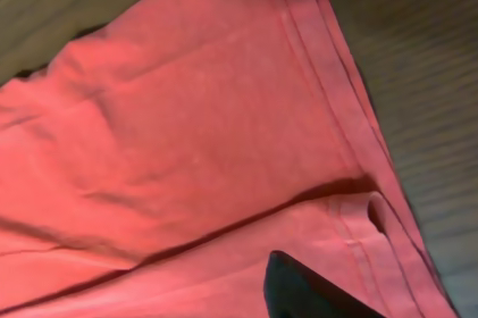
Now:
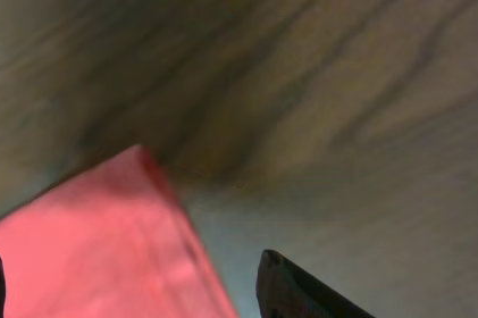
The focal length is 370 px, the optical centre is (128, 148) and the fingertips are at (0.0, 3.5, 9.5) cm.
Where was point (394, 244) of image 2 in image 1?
out of view
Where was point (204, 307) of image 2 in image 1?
[318, 34]
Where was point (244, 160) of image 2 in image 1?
out of view
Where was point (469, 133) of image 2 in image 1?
out of view
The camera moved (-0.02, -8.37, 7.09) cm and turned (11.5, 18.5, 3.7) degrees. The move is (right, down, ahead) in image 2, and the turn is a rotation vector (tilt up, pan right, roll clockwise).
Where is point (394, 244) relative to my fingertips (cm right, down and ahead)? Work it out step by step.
In image 1: out of view, so can't triangulate
Depth by eye: about 13.1 cm
Right of the camera: about 9.6 cm
Down from the camera: about 3.5 cm
From the fingertips = (right, down, depth) - fingertips = (9.6, 3.5, 13.1) - (0.0, 3.5, 9.5) = (9.6, 0.0, 3.6) cm
Would the fingertips close on that exact spot? no
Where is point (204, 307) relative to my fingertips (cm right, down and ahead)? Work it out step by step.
In image 1: (318, 34)
Lens distortion: small
Without the rotation = (318, 34) rotated by (-11.5, -18.5, -3.7) degrees = (176, 112)
Disparity in y = 112 - 307 = -195 px
Pixels from centre = 112 - 148 = -36 px
Depth = (focal length * move down - pixels from centre * move ahead) / disparity = (370 * (-8.37) - (-36) * 7.09) / (-195) = (-3096.9 - (-255.24)) / (-195) = -2841.66 / (-195) = 14.6 cm
Right of the camera = (x - centre x) * depth / focal length = (204 - 128) * 14.6 / 370 = 3.0 cm
Down from the camera = (y - centre y) * depth / focal length = (307 - 148) * 14.6 / 370 = 6.3 cm
From the fingertips = (right, down, depth) - fingertips = (3.0, 6.3, 14.6) - (0.0, 3.5, 9.5) = (3.0, 2.8, 5.1) cm
Would the fingertips close on that exact spot? no
